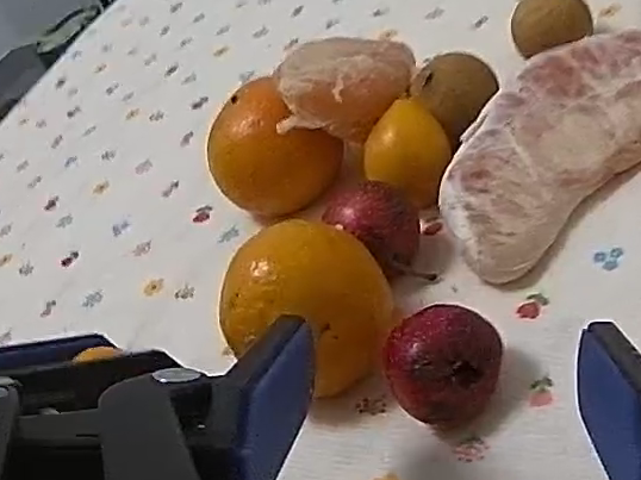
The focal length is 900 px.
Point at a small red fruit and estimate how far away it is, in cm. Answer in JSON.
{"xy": [442, 362], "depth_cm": 17.2}
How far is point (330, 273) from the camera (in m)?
0.185
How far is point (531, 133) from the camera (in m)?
0.225
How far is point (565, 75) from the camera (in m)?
0.234
